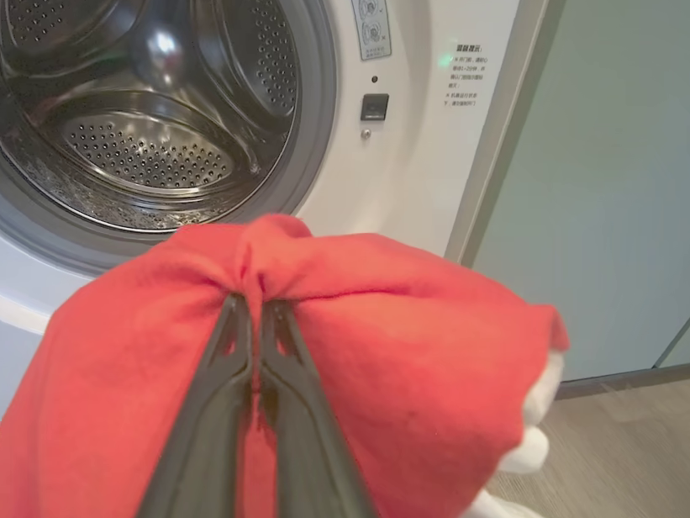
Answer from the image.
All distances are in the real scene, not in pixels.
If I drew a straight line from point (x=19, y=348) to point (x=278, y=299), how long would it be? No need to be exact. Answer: 43cm
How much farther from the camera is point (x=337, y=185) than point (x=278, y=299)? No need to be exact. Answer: 29cm
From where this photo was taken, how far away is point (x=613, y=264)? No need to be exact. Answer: 55cm
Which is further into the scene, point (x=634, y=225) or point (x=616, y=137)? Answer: point (x=634, y=225)
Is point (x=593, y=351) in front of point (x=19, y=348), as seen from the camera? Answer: nope
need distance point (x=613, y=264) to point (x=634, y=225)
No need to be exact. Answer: 5cm
